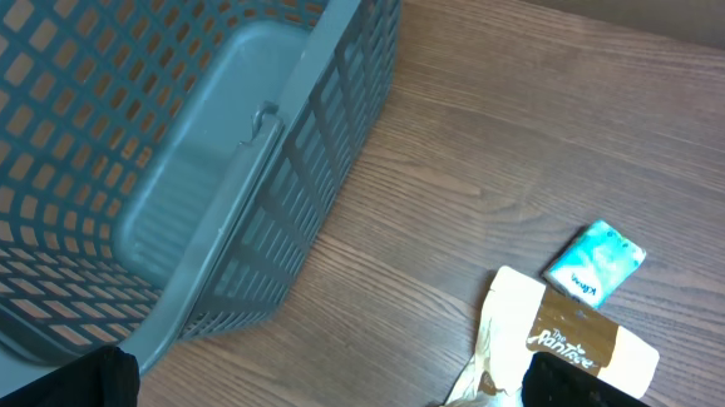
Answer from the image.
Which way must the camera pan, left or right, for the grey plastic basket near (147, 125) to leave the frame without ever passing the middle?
Right.
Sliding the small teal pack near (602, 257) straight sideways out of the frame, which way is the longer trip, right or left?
Left.
